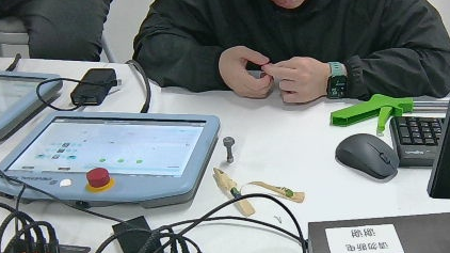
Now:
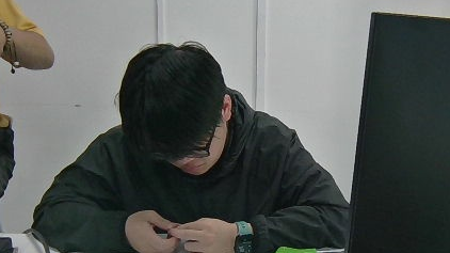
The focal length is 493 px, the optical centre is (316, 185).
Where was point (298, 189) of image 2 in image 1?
[399, 28]
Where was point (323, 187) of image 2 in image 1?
[428, 27]
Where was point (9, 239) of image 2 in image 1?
[112, 70]
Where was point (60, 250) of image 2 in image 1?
[159, 83]
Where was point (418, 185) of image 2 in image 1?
out of view
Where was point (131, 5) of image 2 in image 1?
out of view
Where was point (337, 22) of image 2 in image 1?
out of view
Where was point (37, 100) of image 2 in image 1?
out of view
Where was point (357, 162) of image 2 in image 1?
out of view
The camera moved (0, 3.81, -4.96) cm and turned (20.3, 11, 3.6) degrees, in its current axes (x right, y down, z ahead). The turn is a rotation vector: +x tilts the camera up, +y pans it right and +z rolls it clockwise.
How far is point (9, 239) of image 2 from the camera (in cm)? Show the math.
Match in image 1: (112, 70)
Lens distortion: small
Corrected for the turn = (112, 70) rotated by (-20.3, -11, -3.6) degrees = (-8, 262)
Parallax in y = 262 - 239 = 23 px
Pixels from centre = 262 - 185 = 77 px
Depth = (focal length * move down - pixels from centre * move ahead) / parallax = (493 * 3.81 - 77 * (-4.96)) / 23 = (1878.33 - (-381.92)) / 23 = 2260.25 / 23 = 98.3 cm
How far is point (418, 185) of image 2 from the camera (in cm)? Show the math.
Match in image 1: out of view, so can't triangulate
Depth by eye: about 49.6 cm
